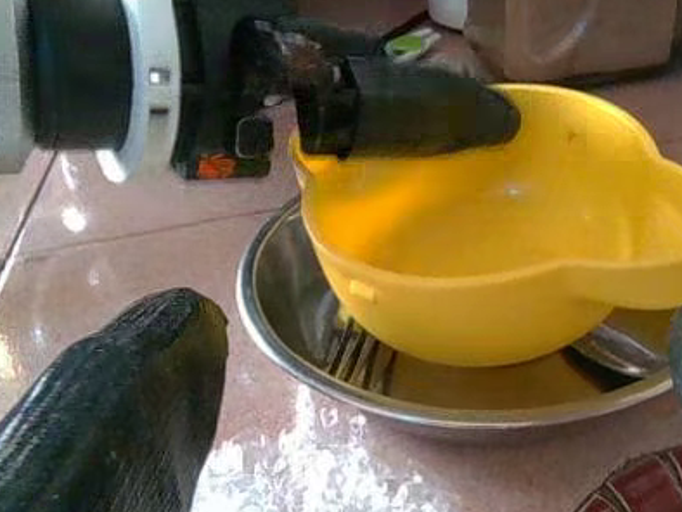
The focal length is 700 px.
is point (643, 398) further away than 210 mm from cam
Nope.
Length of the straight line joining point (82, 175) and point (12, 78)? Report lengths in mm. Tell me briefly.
approx 264 mm
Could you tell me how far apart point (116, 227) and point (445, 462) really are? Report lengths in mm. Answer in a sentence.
It comes to 225 mm.
